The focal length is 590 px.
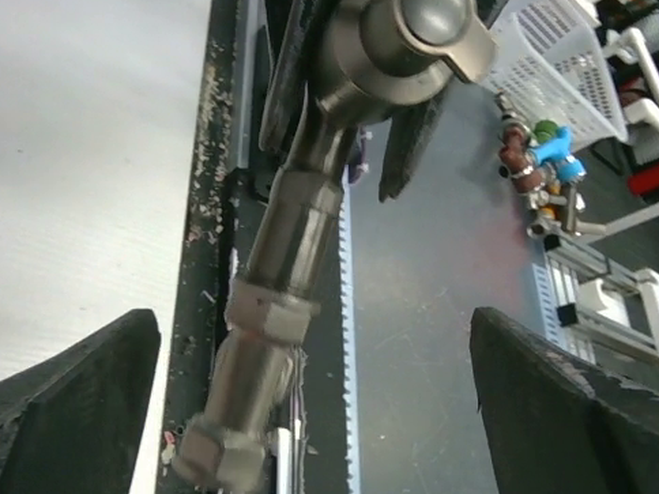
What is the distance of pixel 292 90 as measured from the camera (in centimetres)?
14.2

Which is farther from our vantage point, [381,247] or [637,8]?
[637,8]

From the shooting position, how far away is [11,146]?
37.1cm

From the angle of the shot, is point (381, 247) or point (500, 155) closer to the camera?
point (381, 247)

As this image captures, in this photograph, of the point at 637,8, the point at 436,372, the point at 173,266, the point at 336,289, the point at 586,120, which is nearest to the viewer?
the point at 173,266

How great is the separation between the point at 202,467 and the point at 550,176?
0.81 m

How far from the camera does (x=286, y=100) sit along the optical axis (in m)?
0.14

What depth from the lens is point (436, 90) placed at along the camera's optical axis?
0.13m

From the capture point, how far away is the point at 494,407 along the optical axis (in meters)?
0.13

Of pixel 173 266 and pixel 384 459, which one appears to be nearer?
pixel 173 266

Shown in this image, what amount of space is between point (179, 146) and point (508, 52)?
546mm

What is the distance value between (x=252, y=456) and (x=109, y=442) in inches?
1.20

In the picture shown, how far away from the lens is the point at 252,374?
0.13m

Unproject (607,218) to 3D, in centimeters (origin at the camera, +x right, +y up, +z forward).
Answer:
(161.0, 16.5, 341.5)

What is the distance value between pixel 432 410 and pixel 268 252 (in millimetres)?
453

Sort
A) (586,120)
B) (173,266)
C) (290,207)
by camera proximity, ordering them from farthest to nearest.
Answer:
1. (586,120)
2. (173,266)
3. (290,207)

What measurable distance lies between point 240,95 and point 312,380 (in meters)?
0.26

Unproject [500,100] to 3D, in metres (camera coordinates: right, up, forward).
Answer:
(0.258, 0.223, 0.892)

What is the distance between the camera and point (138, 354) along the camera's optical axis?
13.2 centimetres

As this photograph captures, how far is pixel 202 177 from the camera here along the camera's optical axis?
1.589 feet

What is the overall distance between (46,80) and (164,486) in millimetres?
284

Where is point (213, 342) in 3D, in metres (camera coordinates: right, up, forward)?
(-0.086, -0.070, 0.432)

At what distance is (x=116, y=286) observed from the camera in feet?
1.27
